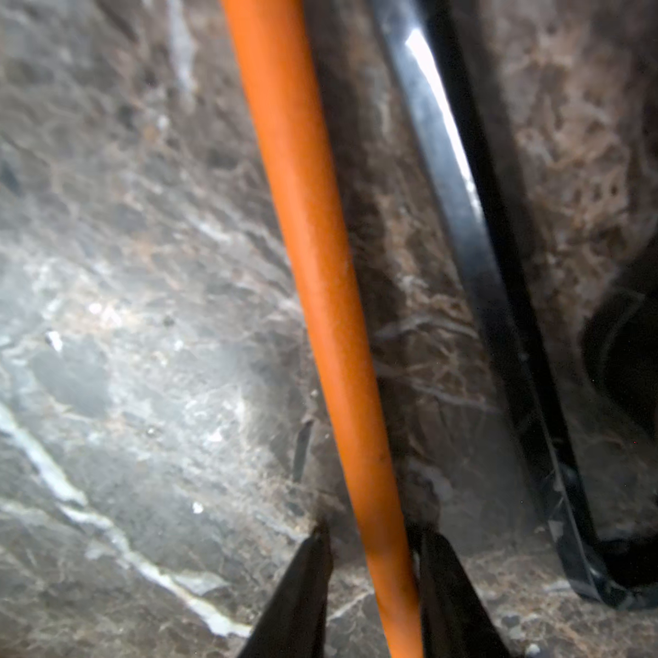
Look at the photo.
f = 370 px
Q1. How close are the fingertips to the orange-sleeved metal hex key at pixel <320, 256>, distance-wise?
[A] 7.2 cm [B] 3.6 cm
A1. [A] 7.2 cm

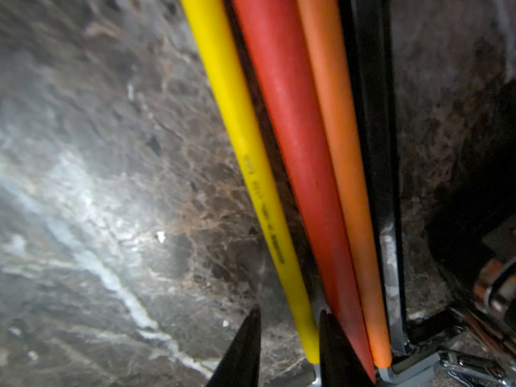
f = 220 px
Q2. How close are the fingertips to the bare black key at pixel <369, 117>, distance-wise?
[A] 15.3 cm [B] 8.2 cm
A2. [B] 8.2 cm

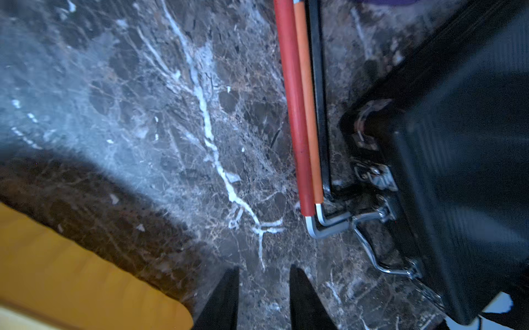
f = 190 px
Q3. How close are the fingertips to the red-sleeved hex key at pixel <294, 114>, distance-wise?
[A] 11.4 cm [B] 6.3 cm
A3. [A] 11.4 cm

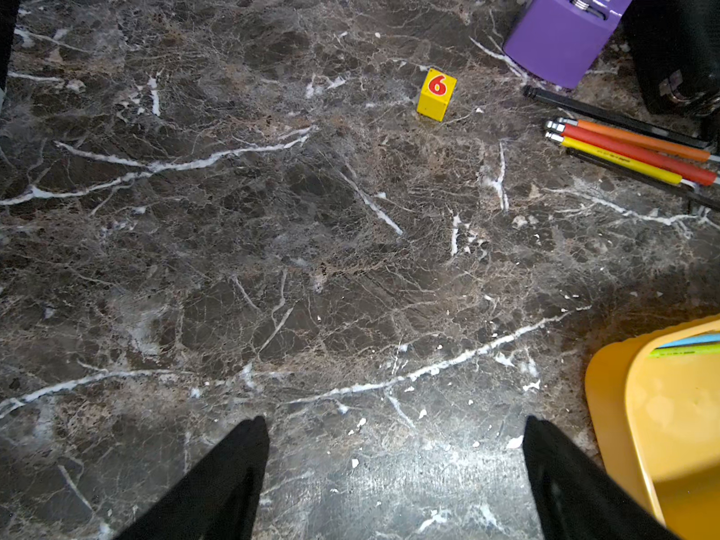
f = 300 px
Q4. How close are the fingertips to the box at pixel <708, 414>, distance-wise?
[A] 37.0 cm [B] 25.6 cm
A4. [A] 37.0 cm

